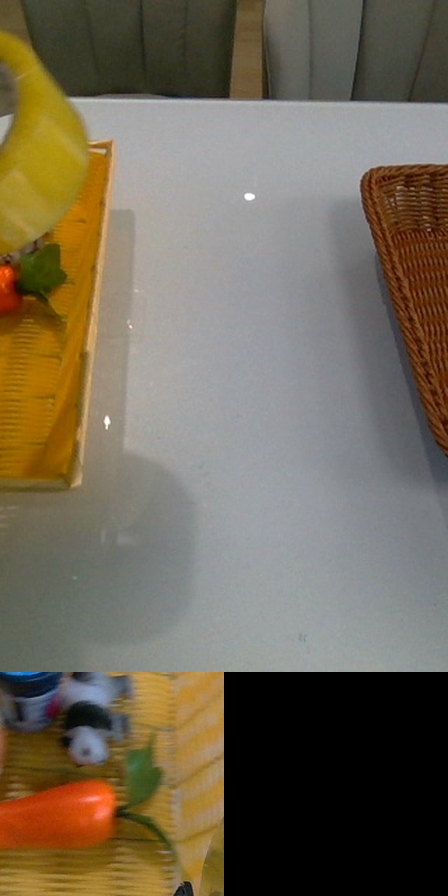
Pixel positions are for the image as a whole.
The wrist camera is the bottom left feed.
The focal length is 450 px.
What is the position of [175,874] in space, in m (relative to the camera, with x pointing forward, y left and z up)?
(0.300, -0.043, -0.061)

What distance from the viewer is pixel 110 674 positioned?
1.085 ft

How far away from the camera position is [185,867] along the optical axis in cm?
29.7

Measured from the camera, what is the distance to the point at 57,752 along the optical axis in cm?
31.6

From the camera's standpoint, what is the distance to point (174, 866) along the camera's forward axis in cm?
30.2

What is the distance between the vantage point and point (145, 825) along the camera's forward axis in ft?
1.008

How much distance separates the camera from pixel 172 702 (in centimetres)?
34.0

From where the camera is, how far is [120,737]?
0.296 meters

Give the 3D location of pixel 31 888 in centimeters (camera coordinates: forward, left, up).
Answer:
(28.9, 4.9, -6.6)

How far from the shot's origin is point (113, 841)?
0.302 metres

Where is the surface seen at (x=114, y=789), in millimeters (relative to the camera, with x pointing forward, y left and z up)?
(306, -3, -4)

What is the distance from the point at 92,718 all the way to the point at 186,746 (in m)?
0.072

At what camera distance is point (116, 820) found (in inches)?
11.19

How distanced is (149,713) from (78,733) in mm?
68
